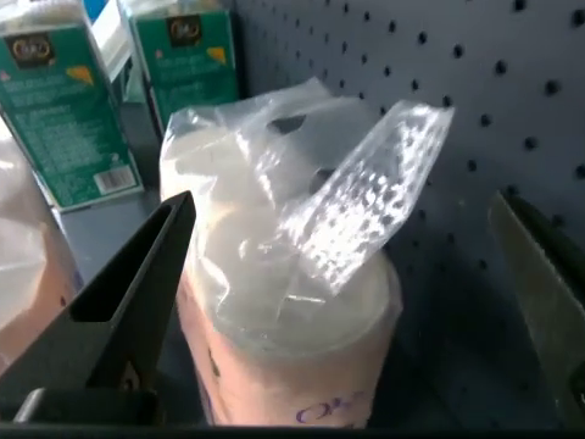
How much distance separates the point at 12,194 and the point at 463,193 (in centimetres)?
23.7

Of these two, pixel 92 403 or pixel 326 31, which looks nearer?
pixel 92 403

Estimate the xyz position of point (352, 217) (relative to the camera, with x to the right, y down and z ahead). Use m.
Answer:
(0.023, -0.001, 0.149)

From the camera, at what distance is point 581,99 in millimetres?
159

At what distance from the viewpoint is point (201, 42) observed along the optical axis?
437 millimetres

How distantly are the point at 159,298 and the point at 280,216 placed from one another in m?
0.076

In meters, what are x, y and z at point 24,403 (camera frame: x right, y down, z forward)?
(-0.044, 0.030, 0.066)

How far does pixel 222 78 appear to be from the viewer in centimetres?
47.4

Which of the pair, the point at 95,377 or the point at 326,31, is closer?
the point at 95,377

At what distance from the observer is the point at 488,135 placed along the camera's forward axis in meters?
0.202

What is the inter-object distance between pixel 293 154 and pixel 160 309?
0.374ft

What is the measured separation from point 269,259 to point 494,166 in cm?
13.3

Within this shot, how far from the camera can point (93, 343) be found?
0.078 meters

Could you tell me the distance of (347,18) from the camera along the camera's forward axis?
288 millimetres

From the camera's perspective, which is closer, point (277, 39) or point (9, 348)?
point (9, 348)

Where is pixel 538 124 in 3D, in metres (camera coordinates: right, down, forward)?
(0.115, -0.044, 0.178)

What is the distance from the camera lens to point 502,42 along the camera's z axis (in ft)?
0.609

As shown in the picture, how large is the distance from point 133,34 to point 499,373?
17.21 inches

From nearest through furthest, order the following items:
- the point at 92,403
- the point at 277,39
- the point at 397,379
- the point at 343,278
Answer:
the point at 92,403 → the point at 343,278 → the point at 397,379 → the point at 277,39

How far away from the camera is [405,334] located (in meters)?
0.318

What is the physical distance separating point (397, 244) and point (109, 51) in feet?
1.844

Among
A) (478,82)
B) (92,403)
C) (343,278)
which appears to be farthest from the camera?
(478,82)

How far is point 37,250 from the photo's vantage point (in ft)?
0.554
